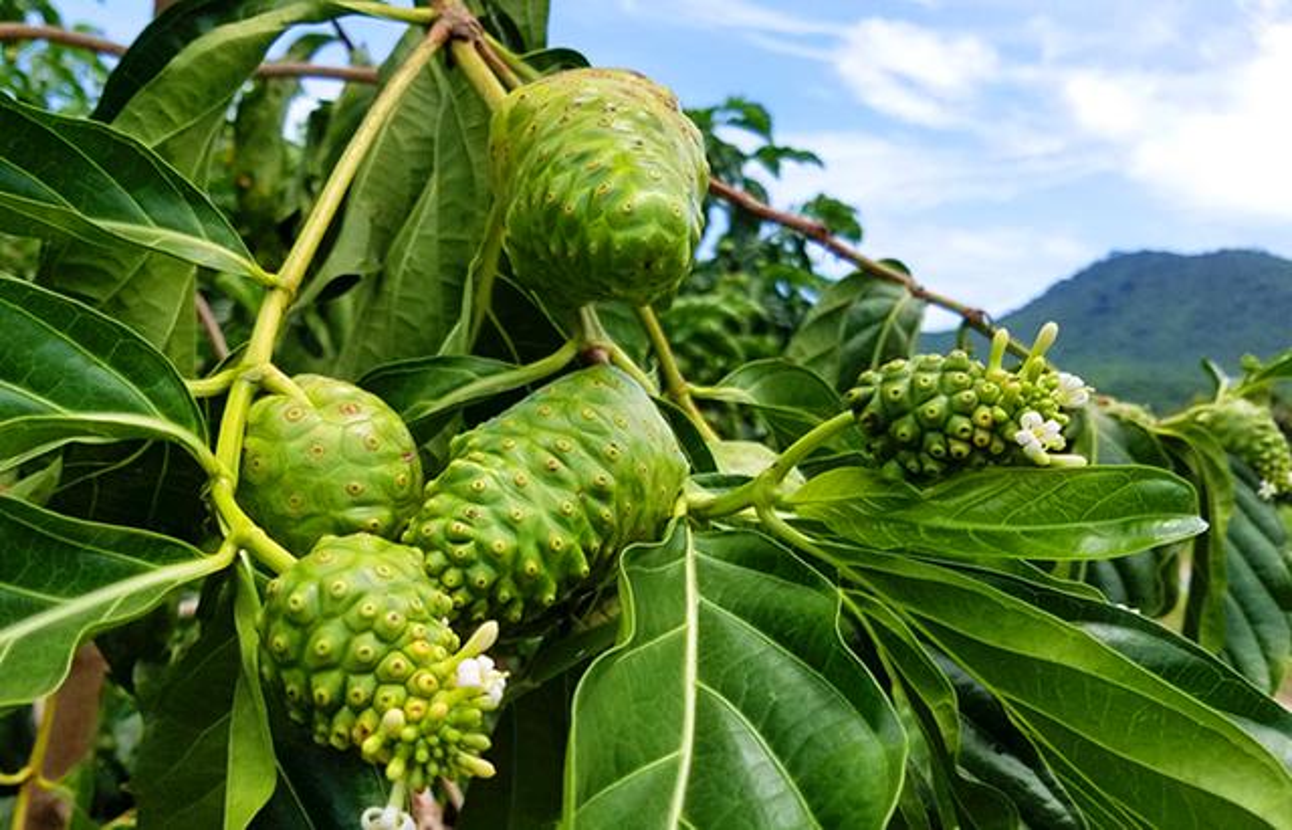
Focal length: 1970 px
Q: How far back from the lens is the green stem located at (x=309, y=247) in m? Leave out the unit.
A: 0.61
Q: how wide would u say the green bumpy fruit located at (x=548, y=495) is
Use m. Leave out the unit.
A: 0.05
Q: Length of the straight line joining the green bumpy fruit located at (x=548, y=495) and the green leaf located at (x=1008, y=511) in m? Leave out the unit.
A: 0.12
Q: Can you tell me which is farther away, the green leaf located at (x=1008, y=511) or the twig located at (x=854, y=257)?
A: twig
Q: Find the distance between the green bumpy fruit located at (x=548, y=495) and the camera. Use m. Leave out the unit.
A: 0.51
